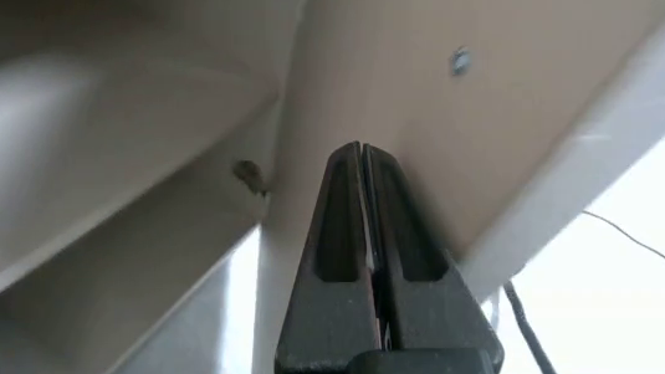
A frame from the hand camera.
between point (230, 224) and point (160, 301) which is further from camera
point (230, 224)
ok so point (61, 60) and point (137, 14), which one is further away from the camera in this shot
point (137, 14)
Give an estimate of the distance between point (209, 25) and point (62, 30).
17.1 cm
